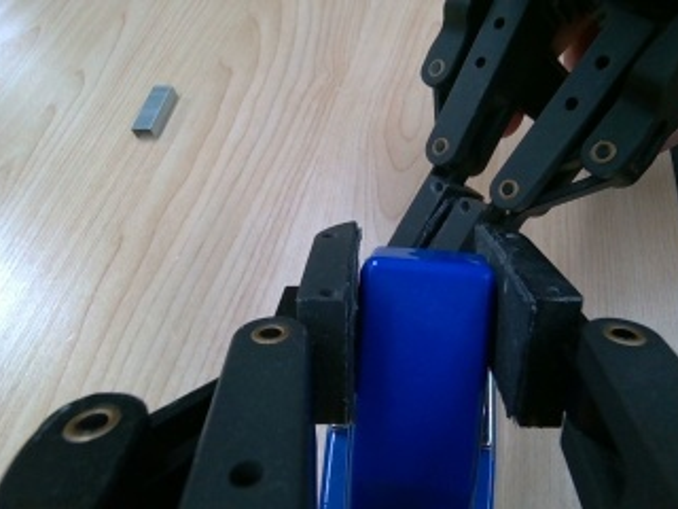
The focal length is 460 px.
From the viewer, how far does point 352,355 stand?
0.079 meters

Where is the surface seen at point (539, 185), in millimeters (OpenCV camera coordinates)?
(47, -16, 105)

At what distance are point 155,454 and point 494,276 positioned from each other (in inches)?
2.36

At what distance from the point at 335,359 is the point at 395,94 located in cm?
21.5

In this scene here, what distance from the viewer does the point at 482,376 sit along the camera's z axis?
81 mm

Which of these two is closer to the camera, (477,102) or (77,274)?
(477,102)

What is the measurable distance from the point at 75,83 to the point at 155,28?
6.6 cm

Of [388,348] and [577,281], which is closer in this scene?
[388,348]

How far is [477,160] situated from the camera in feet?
0.428

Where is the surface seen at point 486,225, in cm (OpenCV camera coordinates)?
(3.7, -0.7, 11.3)

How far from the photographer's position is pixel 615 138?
0.094m

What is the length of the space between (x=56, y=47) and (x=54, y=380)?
0.808 ft

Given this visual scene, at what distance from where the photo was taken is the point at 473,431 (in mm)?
82

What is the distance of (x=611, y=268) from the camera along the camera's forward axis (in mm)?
185

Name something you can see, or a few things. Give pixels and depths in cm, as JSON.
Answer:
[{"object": "blue stapler", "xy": [420, 372], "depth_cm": 8.1}]

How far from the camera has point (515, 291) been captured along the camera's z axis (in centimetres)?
7.3

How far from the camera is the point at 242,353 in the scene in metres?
0.068

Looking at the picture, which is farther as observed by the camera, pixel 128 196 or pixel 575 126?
pixel 128 196
